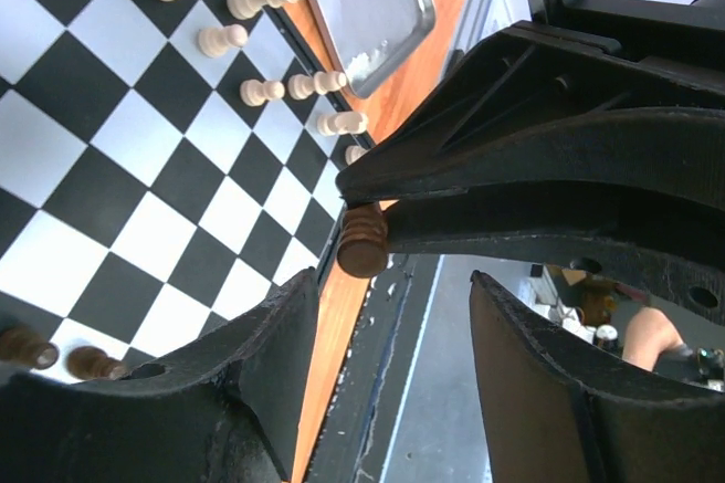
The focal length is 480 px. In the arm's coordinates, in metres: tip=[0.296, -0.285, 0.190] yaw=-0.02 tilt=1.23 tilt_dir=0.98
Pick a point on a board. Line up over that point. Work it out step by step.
Board: pixel (129, 198)
Going straight down, the gripper lands at: (372, 276)
Error right in the picture ≈ 0.001 m
Error up in the picture ≈ 0.029 m
Picture right, in the arm's axes = (cos(yaw), sin(yaw)) = (cos(-0.02), sin(-0.02)) = (1.000, -0.020)
Picture up, in the arm's axes = (-sin(yaw), cos(yaw)) = (0.020, 1.000)
Move = error right × picture right + error up × picture up = 0.001 × (1.000, -0.020) + 0.029 × (0.020, 1.000) = (0.002, 0.029) m
Goal = tip + move = (0.296, -0.285) + (0.002, 0.029) = (0.298, -0.256) m
Distance to move = √(0.002² + 0.029²) = 0.029 m
Lined up before moving (within 0.02 m)? 0.029 ≥ 0.02, so no
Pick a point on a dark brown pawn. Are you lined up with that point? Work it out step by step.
Dark brown pawn: pixel (19, 347)
Going straight down, the gripper lands at: (372, 276)
Error right in the picture ≈ -0.047 m
Error up in the picture ≈ -0.034 m
Picture right, in the arm's axes = (cos(yaw), sin(yaw)) = (cos(-0.02), sin(-0.02)) = (1.000, -0.020)
Picture up, in the arm's axes = (-sin(yaw), cos(yaw)) = (0.020, 1.000)
Move = error right × picture right + error up × picture up = -0.047 × (1.000, -0.020) + (-0.034) × (0.020, 1.000) = (-0.048, -0.033) m
Goal = tip + move = (0.296, -0.285) + (-0.048, -0.033) = (0.248, -0.318) m
Distance to move = √((-0.048)² + (-0.033)²) = 0.058 m
Lined up (within 0.02 m)? 0.058 ≥ 0.02, so no
